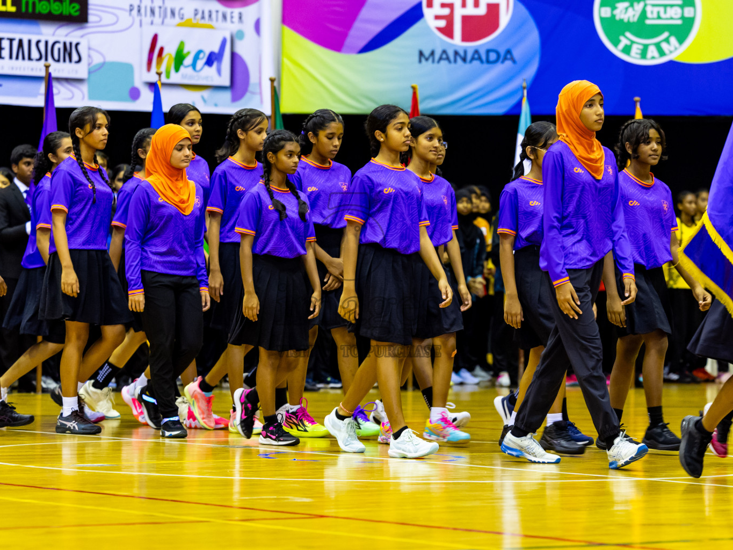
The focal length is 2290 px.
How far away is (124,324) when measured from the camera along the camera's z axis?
14.3 m

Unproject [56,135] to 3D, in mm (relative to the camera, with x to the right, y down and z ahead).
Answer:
(-2023, -908, 14939)

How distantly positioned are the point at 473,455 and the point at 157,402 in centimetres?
251

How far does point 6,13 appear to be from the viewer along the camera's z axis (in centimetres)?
2124

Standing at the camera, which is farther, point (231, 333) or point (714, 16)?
point (714, 16)

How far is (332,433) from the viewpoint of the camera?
12.1 m

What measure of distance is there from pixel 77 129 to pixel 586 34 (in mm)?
9963

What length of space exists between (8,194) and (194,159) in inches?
153

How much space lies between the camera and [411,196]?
11610 millimetres

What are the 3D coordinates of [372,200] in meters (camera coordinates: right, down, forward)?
(0.03, -0.38, 11.55)

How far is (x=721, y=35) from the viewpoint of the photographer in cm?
2248

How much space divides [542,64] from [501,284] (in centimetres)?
233

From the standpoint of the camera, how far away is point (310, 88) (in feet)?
76.4

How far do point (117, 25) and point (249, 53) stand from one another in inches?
64.3

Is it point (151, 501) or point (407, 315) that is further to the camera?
point (407, 315)

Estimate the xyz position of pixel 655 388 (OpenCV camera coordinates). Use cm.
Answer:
(157, 61, 1245)

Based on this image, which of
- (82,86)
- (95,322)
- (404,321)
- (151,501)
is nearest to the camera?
(151,501)

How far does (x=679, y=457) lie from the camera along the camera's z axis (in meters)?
10.9

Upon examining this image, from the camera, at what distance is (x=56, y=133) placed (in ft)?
49.2

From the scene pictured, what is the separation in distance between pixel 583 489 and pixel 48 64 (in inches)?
452

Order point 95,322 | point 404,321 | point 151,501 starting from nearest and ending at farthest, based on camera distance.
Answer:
point 151,501, point 404,321, point 95,322

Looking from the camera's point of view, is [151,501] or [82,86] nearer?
[151,501]

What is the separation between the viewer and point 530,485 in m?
9.12
